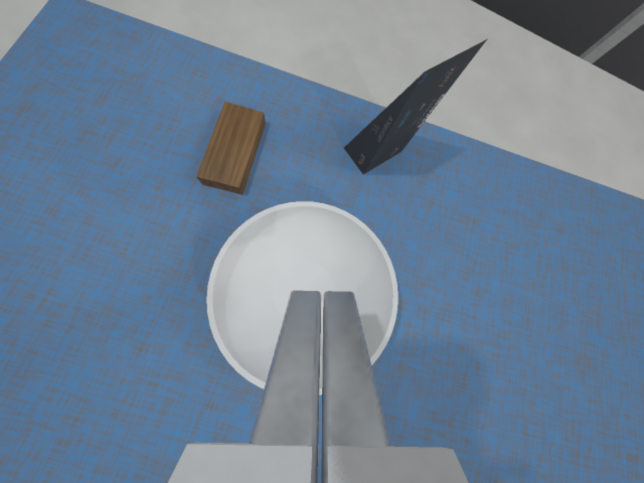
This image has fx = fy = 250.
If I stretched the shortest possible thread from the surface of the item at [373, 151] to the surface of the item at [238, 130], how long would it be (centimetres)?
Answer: 8 centimetres
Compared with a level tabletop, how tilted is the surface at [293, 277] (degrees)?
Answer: 0°
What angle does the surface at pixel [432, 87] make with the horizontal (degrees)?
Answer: 90°
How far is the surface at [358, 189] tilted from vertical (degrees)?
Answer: 90°
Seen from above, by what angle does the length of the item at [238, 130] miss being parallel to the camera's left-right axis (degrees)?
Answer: 77°
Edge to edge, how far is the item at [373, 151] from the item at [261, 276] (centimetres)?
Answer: 6 centimetres
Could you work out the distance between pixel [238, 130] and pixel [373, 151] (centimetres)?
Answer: 12 centimetres
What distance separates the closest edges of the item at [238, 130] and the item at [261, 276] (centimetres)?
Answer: 4 centimetres
